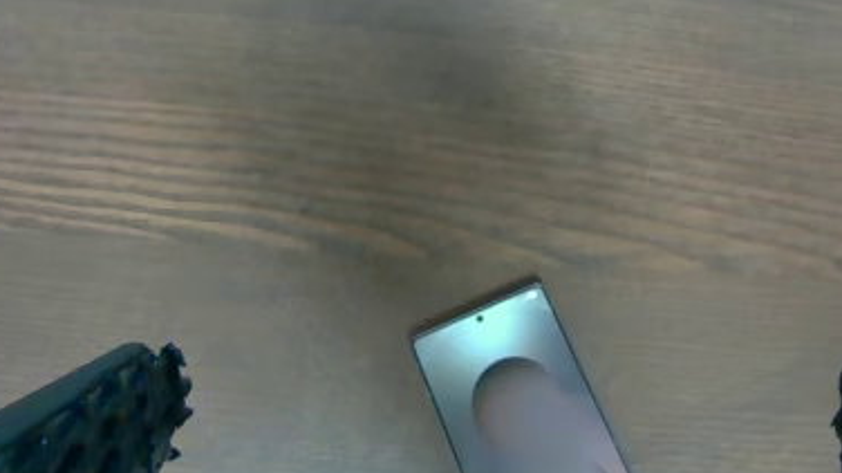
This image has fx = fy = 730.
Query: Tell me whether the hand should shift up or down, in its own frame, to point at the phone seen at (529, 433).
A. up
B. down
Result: B
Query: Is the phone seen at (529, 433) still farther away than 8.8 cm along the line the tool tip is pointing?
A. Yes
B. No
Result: A
